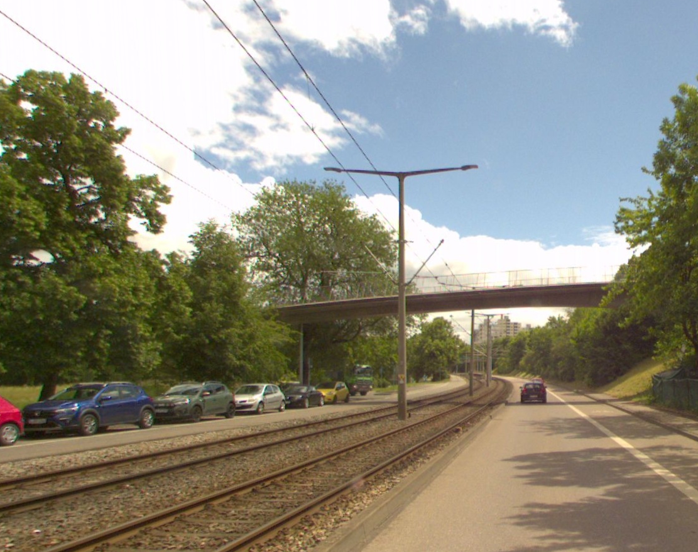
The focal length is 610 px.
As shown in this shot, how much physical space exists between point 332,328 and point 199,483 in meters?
41.8

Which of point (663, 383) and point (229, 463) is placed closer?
point (229, 463)

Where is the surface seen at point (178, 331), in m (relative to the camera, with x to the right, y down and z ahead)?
(-7.98, 2.95, 35.03)

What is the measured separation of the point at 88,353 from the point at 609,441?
1912cm

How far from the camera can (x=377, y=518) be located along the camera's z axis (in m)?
6.60

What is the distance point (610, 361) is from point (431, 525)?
174 feet

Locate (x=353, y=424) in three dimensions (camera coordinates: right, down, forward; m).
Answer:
(0.24, 5.66, 24.46)

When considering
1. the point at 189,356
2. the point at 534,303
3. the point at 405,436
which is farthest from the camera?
the point at 534,303

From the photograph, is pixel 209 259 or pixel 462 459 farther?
pixel 209 259

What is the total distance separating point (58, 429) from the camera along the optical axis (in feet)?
66.1

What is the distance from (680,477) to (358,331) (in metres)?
47.3

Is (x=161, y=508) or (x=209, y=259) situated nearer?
(x=161, y=508)

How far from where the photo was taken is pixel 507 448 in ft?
44.7

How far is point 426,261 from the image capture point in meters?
25.6

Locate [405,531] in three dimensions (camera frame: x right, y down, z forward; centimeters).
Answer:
(57, 263, 628)

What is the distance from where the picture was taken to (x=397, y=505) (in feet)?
24.8

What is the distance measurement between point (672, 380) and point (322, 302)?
32.2 metres

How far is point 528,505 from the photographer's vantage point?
23.4ft

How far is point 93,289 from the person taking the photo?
2507 centimetres

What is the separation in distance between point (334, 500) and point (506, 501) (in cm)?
245

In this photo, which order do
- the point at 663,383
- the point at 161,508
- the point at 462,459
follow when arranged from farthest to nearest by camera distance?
the point at 663,383
the point at 462,459
the point at 161,508

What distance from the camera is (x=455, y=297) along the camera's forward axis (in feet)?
133

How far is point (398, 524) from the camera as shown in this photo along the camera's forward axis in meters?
6.70
